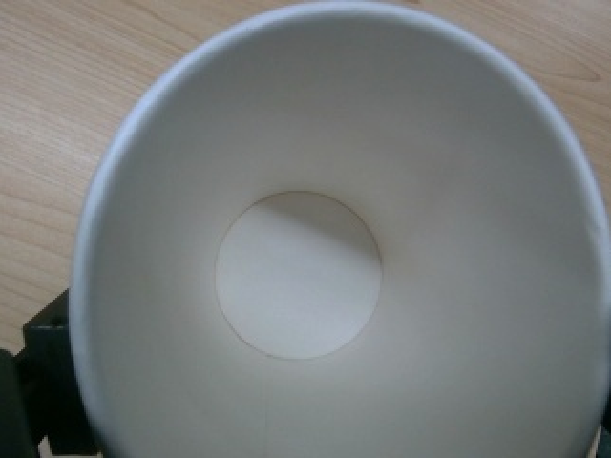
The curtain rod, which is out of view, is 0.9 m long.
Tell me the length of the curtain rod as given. The curtain rod is 0.9 m long.
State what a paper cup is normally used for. A paper cup is normally used for holding drinks.
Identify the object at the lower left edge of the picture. It is a black, angular part that looks like part of the gripper.
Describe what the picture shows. The picture shows a close view down into an empty white cup on a light wood-grain surface, with black parts at the lower edges.
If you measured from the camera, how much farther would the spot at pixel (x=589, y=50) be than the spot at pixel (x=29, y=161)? 36 mm
